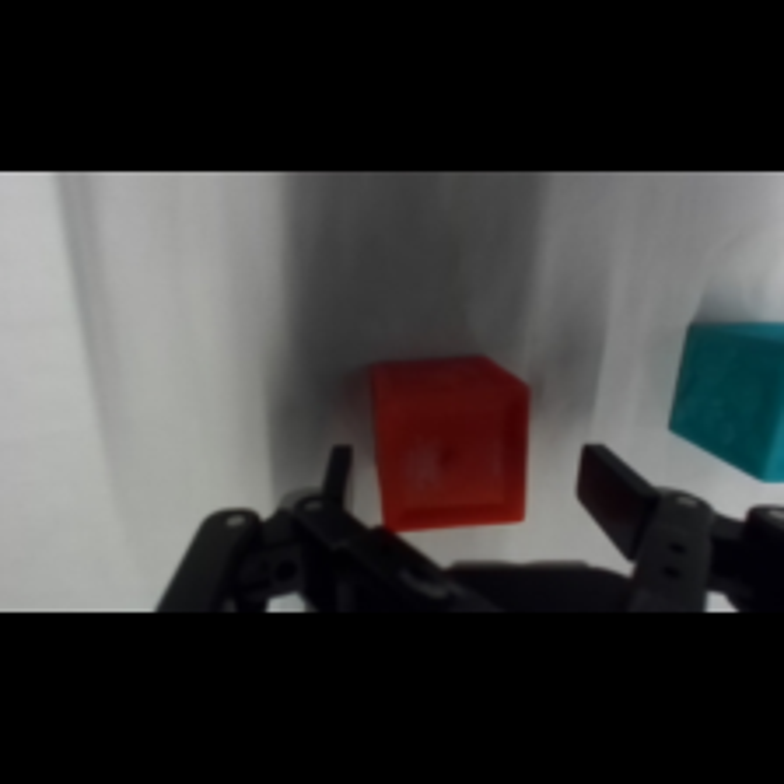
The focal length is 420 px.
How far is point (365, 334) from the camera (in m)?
0.191
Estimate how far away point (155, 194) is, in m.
0.169
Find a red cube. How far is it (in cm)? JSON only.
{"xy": [449, 442], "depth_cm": 15.6}
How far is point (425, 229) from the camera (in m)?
0.181
